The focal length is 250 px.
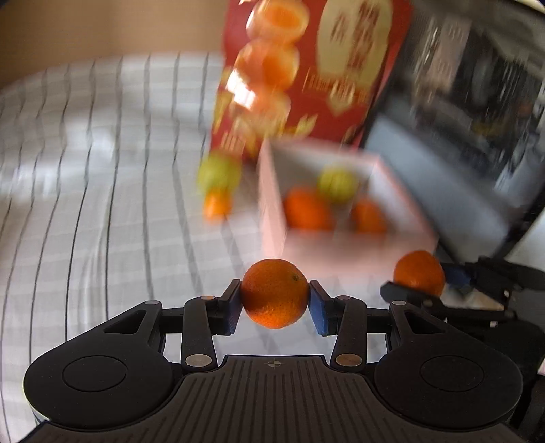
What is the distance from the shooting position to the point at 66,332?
160 mm

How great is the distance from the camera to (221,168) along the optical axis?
0.975 feet

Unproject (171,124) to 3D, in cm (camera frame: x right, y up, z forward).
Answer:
(-15.8, 15.7, 35.5)

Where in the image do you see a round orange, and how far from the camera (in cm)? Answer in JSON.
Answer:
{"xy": [275, 293], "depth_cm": 12.4}

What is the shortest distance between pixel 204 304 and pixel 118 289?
0.17 m

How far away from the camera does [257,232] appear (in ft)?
1.00

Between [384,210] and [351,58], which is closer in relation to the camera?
[351,58]

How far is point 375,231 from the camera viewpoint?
28.8 centimetres

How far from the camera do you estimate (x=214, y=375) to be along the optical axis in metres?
0.05

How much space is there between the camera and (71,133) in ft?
0.87

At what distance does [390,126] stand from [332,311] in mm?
387

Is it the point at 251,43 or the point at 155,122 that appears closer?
the point at 251,43

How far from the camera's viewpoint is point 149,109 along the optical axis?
34.4cm

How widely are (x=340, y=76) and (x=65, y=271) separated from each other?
1.385ft

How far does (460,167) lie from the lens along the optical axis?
316mm

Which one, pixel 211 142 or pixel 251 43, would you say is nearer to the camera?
pixel 251 43

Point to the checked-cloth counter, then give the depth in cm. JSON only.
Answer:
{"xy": [102, 211], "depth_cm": 27.1}

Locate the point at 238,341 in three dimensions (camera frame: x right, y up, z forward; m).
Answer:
(-0.030, -0.101, 0.204)

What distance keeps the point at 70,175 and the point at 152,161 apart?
0.432ft
